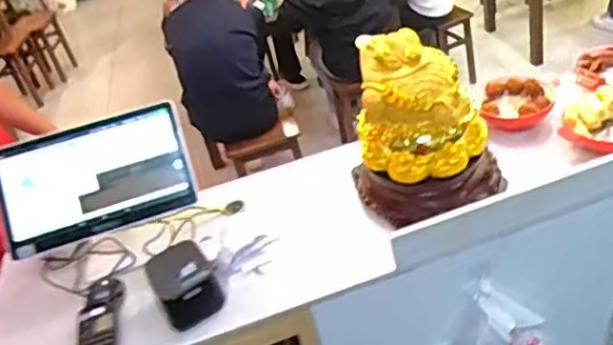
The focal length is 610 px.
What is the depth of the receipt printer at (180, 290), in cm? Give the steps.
Edges: (168, 247), (206, 319)
True size ≈ 16.1 cm
Size in pixels = √((206 − 168)² + (319 − 247)²) = 81 px
Depth = focal length × true size ÷ size in pixels = 610 × 16.1 ÷ 81 = 121.2 cm
